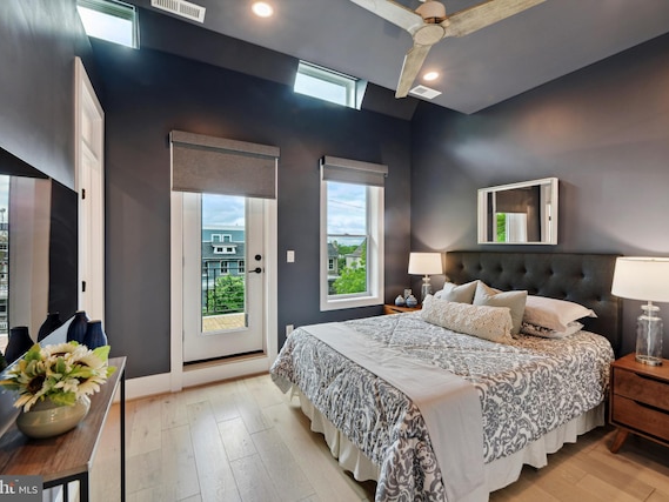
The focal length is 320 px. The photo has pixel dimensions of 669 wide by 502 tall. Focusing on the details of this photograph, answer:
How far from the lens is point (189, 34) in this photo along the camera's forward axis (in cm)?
283

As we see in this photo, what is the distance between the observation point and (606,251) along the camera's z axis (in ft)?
8.12

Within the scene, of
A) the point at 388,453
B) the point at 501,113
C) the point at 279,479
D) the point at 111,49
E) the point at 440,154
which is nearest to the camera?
the point at 388,453

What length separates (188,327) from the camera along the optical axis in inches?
122

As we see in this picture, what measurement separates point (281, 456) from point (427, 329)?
1342 millimetres

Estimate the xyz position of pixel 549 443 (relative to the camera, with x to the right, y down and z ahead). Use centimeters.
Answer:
(130, 116, 194)

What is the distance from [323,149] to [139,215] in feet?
6.38

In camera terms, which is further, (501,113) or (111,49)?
(501,113)

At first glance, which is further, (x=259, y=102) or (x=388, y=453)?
(x=259, y=102)

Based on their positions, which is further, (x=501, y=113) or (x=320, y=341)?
(x=501, y=113)

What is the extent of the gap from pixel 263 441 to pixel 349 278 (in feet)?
6.89

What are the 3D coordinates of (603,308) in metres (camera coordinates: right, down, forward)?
(2.04, 0.44, 2.42)

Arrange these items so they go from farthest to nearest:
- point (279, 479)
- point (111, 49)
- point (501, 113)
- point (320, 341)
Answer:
1. point (501, 113)
2. point (111, 49)
3. point (320, 341)
4. point (279, 479)

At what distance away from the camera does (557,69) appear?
2635mm

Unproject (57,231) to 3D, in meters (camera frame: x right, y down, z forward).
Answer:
(-1.18, -0.08, 1.38)

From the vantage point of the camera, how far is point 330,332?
2.40m

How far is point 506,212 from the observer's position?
10.2ft

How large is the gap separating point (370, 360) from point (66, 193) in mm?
1775

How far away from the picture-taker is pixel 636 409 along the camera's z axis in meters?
1.95

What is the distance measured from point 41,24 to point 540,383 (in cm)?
299

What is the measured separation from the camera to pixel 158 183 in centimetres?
286

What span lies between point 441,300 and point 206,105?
278 cm

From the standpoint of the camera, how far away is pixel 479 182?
3.38 meters
